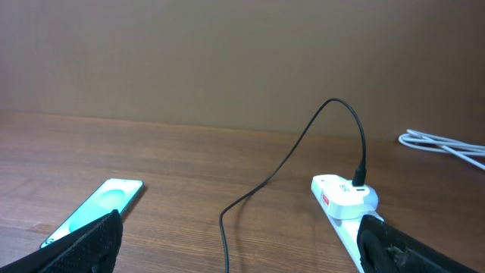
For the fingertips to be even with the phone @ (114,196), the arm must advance 229 mm.
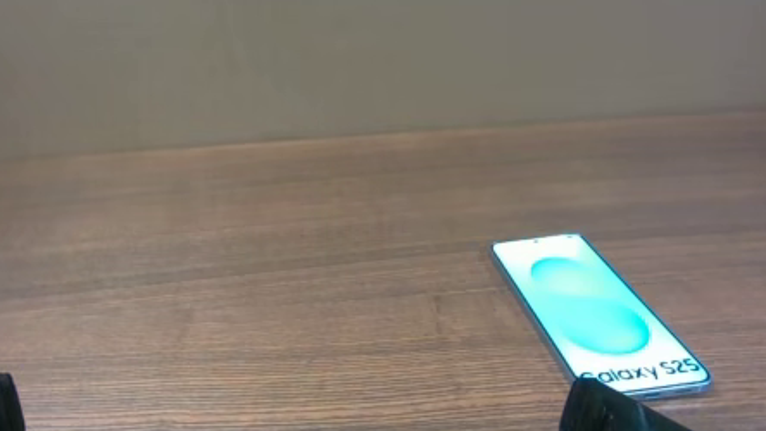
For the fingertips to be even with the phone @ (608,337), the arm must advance 187 mm.
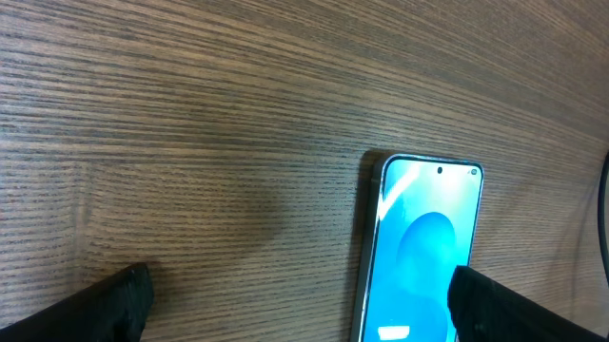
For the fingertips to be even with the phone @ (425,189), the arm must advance 57 mm.
